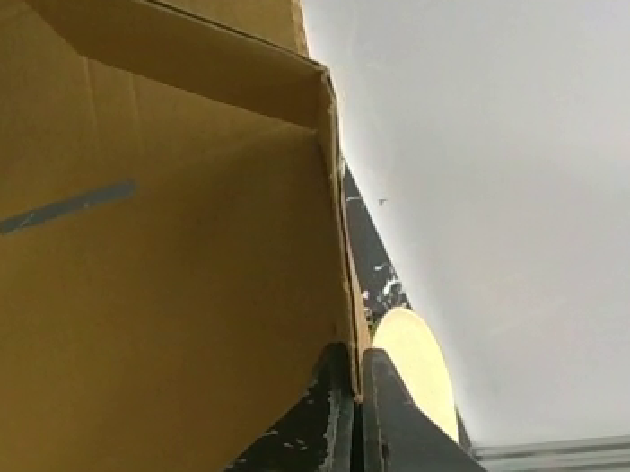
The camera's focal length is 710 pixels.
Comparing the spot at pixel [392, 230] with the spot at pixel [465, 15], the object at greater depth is the spot at pixel [392, 230].
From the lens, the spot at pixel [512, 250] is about 67cm away.
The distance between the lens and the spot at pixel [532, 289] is 69cm.
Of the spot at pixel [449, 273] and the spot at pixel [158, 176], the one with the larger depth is the spot at pixel [449, 273].
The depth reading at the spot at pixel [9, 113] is 22cm.
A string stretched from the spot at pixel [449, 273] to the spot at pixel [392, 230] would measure 8cm.
